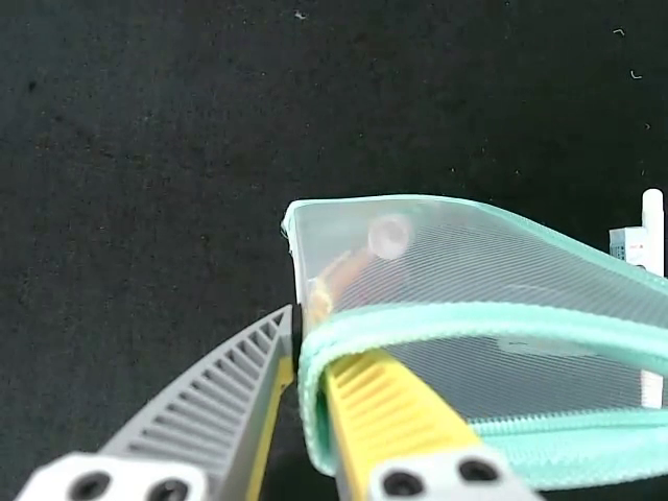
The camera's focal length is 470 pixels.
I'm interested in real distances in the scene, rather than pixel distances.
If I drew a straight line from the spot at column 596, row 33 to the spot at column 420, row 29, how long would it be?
approx. 12.0 centimeters
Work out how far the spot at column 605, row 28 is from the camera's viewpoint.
approx. 31.7 centimeters
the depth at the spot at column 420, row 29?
approx. 30.6 centimeters
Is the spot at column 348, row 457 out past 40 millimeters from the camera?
yes
